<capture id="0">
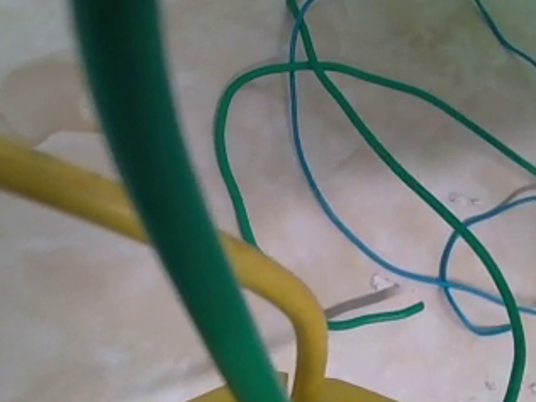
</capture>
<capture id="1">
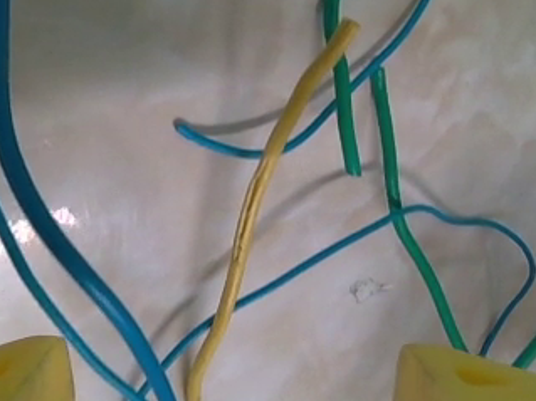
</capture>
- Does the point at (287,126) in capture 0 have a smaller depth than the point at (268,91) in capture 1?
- no
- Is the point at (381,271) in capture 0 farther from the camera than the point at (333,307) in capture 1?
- yes
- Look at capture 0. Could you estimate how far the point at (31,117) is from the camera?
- roughly 19.6 centimeters
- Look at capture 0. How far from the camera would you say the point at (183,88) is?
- roughly 21.9 centimeters
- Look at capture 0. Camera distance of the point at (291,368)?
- roughly 21.2 centimeters
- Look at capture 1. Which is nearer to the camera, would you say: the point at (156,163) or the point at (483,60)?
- the point at (156,163)
